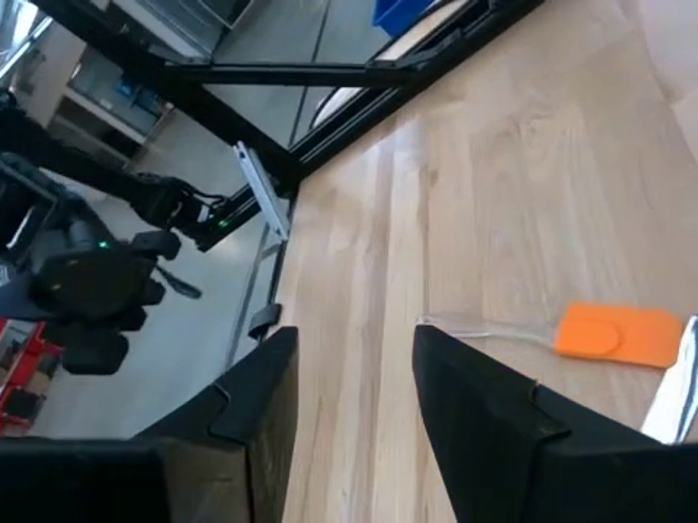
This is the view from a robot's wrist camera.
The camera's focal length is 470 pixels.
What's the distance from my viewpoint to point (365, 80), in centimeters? Estimated at 55.7 centimeters.
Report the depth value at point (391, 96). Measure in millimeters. It's roughly 572 millimeters from the lens.
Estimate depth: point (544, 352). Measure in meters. It's about 0.295 meters away.
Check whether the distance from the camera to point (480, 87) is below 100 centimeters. Yes.
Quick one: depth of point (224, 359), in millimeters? 2315 millimeters.
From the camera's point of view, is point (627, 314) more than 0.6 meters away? No.
